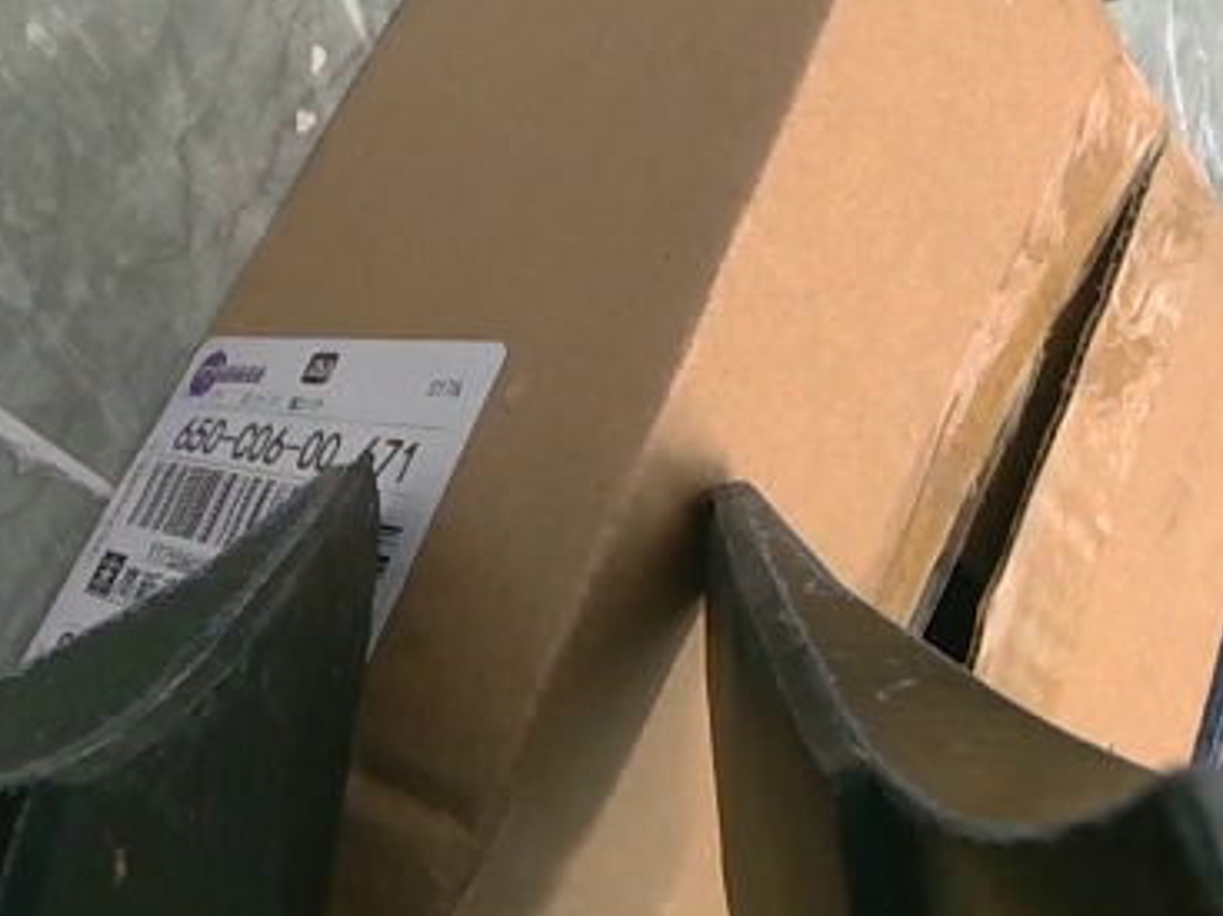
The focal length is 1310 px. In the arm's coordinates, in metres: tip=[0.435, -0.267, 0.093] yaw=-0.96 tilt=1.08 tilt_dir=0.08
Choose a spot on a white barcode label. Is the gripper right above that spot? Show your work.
White barcode label: at (268, 411)
Spot straight below the gripper: (533, 506)
Error right in the image ≈ -0.004 m
Error up in the image ≈ 0.009 m
Image right, in the arm's axes = (cos(yaw), sin(yaw)) = (cos(-0.96), sin(-0.96)) = (0.574, -0.819)
Image up, in the arm's axes = (-sin(yaw), cos(yaw)) = (0.819, 0.574)
Move = error right · image right + error up · image up = -0.004 · (0.574, -0.819) + 0.009 · (0.819, 0.574) = (0.005, 0.008) m
Goal = tip + move = (0.435, -0.267) + (0.005, 0.008) = (0.440, -0.259) m
Distance to move = √(0.005² + 0.008²) = 0.009 m
Lined up (within 0.02 m)? 0.009 < 0.02, so yes
